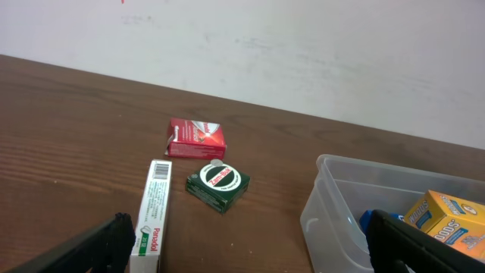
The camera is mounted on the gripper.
Operator: For a person standing where the camera is and facing the same way, which hand, right or left, is farther from the yellow box at (449, 217)?
Robot: Left.
Operator: Suppose the image were accidentally flipped top-to-bottom. On which side of centre would the yellow box at (449, 217) then be, right or left?
Robot: Right.
Operator: Measured horizontally, which side edge of the photo is a shorter distance from the white Panadol box at (152, 215): right or left?
Robot: Left.
